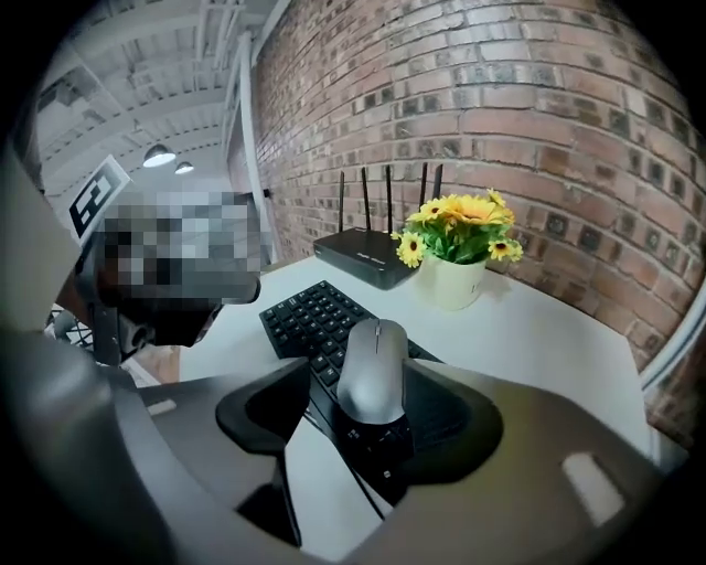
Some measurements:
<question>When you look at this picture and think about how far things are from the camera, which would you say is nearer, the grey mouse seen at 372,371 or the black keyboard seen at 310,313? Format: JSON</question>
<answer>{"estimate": "grey mouse"}</answer>
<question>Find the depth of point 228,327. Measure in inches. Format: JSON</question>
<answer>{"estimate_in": 9.6}</answer>
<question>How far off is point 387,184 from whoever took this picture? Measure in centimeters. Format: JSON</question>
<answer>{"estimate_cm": 39.7}</answer>
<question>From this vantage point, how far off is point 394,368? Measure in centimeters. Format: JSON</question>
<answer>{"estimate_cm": 12.7}</answer>
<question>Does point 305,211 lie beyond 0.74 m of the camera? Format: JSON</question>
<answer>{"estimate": true}</answer>
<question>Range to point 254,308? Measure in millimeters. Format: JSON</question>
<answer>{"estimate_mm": 282}</answer>
